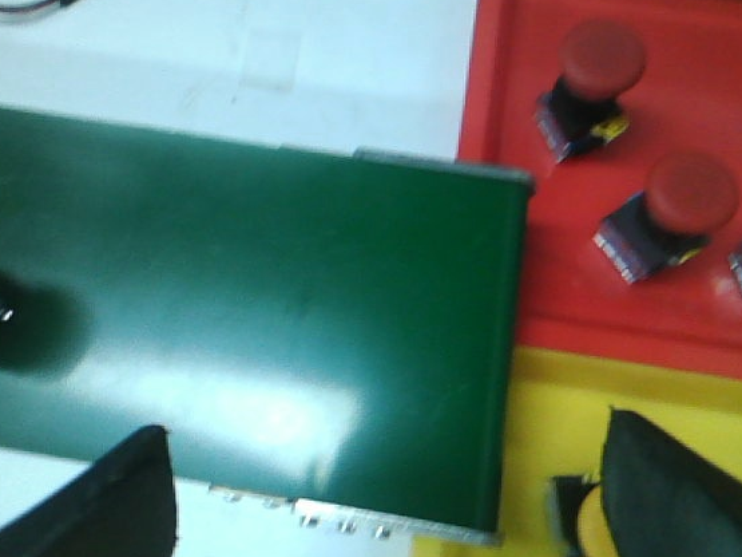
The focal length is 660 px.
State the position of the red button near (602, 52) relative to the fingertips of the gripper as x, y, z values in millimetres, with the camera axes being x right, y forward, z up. [95, 178, 136]
